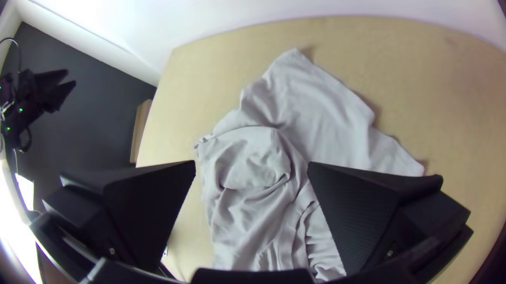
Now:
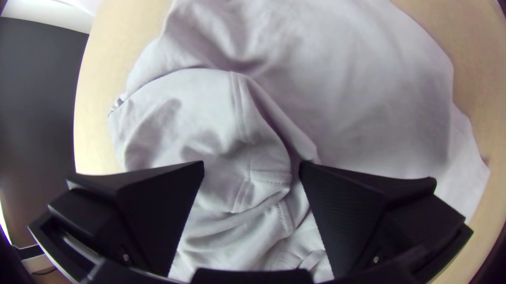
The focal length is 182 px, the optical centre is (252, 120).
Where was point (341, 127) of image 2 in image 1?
[316, 149]
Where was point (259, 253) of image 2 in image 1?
[279, 208]
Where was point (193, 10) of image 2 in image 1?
[253, 98]
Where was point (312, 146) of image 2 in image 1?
[302, 158]
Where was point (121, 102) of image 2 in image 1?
[206, 139]
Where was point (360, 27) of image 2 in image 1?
[326, 104]
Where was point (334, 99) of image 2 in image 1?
[313, 138]
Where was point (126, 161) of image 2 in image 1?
[214, 167]
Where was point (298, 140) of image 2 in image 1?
[296, 154]
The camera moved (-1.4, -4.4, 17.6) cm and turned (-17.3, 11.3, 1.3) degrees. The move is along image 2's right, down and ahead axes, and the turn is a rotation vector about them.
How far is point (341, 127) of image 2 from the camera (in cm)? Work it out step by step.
In image 1: (316, 149)
Lens distortion: too large to triangulate
Depth by eye ≈ 11.1 cm
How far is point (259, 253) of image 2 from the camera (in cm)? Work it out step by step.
In image 1: (279, 208)
Lens distortion: too large to triangulate
Depth by eye ≈ 10.6 cm
